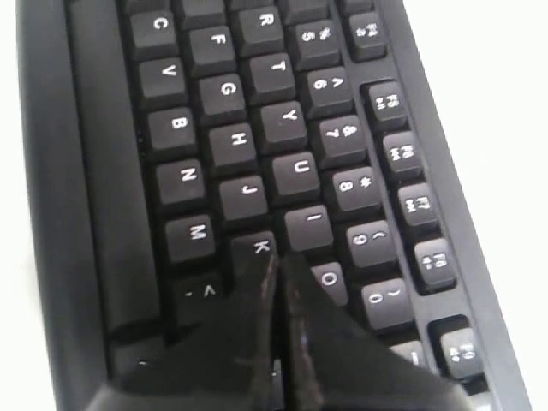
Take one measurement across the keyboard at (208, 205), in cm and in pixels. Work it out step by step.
Physical size ~ 14.7 cm
Endpoints: (31, 205), (465, 205)
Size in the image = 465 - 31 = 434 px
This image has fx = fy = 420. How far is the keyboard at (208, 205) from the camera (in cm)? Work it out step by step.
Distance = focal length * physical size / size in the image = 420 * 14.7 / 434 = 14.2 cm
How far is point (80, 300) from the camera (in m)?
0.131
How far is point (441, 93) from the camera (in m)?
0.174
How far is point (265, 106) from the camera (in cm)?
14.7
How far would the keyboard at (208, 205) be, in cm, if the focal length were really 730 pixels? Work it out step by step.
Distance = focal length * physical size / size in the image = 730 * 14.7 / 434 = 24.7 cm
